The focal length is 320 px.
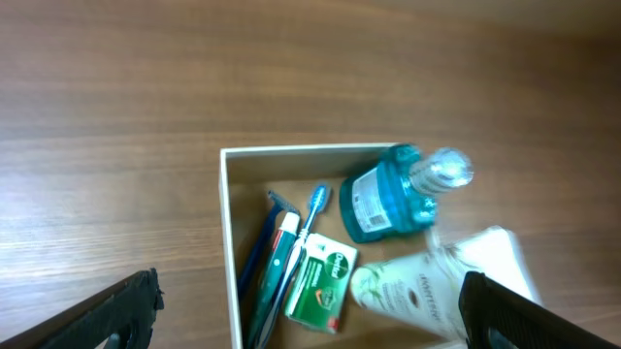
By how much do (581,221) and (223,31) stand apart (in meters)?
0.62

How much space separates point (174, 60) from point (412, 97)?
339 mm

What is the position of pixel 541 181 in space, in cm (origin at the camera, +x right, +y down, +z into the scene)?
(37.3, 1.0, 50.5)

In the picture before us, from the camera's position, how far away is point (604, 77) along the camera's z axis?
0.66 m

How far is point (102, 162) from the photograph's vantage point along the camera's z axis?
0.33 metres

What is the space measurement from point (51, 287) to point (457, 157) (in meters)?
0.36

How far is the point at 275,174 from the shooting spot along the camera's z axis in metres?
0.34

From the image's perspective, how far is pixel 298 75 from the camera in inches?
17.04

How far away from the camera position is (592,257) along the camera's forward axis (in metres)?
0.48

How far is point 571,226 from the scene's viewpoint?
1.618 feet

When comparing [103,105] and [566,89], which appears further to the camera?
[566,89]

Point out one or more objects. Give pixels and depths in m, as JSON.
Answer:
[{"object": "blue mouthwash bottle", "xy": [389, 198], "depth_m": 0.281}, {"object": "green box", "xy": [320, 285], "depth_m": 0.319}, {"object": "white tube", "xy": [433, 290], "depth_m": 0.213}, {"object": "blue toothbrush", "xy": [312, 209], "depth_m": 0.362}]

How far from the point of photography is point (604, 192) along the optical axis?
54.1 cm

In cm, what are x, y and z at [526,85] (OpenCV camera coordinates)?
(39.4, -16.5, 57.3)

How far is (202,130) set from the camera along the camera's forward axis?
0.37m

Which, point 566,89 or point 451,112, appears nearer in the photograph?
point 451,112

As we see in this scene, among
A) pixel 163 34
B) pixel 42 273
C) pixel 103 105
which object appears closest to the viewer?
pixel 42 273

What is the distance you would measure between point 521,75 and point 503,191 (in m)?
0.26
